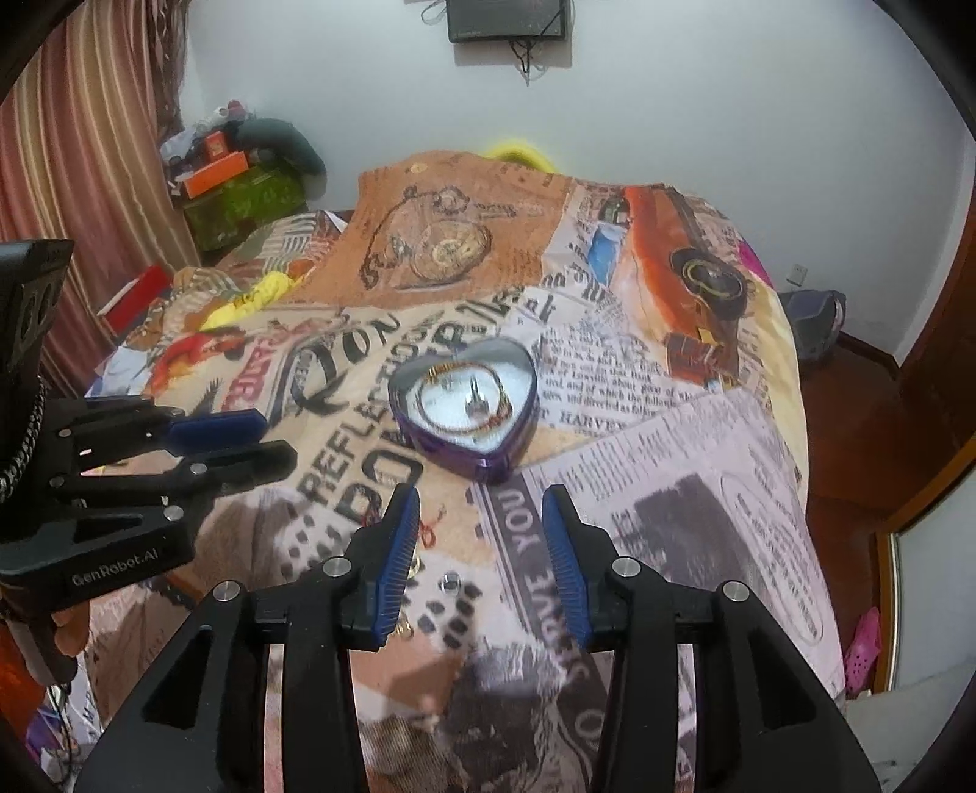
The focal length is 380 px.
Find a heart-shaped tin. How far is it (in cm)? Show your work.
Pixel: (465, 409)
Edges: (404, 433), (536, 398)
Size in pixels = sqrt((536 - 404)**2 + (433 - 398)**2) = 137 px
True size ~ 9.0 cm
Depth = focal length * true size / size in pixels = 380 * 9.0 / 137 = 25.0 cm
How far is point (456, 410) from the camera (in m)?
0.251
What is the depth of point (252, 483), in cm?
13.7
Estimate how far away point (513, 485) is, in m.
0.234
